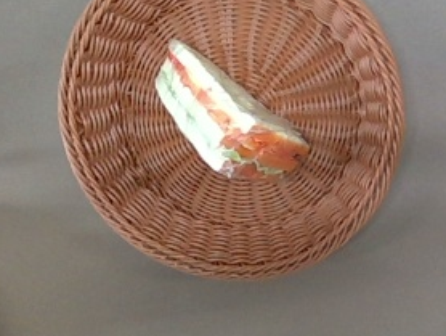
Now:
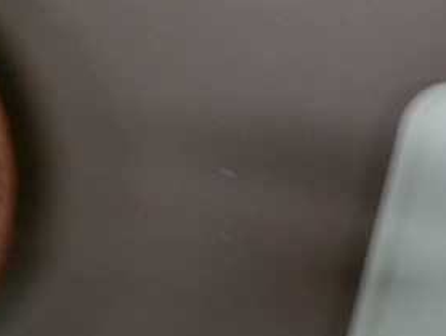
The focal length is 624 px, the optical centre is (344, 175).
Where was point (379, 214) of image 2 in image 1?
out of view
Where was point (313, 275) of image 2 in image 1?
out of view
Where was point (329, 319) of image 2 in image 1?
out of view
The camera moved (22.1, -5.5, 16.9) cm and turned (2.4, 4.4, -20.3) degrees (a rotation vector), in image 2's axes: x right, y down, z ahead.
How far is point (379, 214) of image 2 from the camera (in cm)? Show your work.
Same point in image 1: out of view, so can't triangulate
Estimated depth ≈ 40.7 cm
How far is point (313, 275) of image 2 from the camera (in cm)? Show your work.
Same point in image 1: out of view, so can't triangulate
Estimated depth ≈ 41.7 cm
